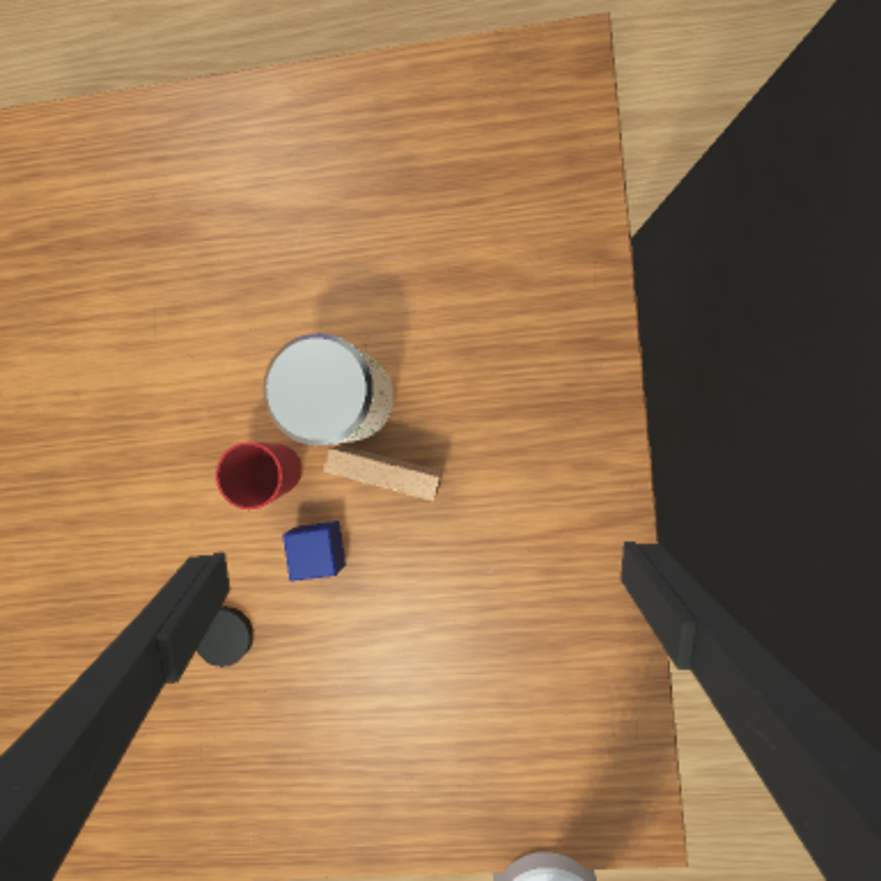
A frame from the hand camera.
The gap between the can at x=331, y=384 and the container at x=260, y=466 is 2.6 centimetres.
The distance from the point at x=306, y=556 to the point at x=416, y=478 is 11.0 centimetres.
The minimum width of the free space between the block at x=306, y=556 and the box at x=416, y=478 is 4.4 centimetres.
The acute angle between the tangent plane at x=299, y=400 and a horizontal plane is 0°.
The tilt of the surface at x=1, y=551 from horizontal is 0°.
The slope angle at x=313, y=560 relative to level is 0°.
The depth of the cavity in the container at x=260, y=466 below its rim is 6.2 centimetres.
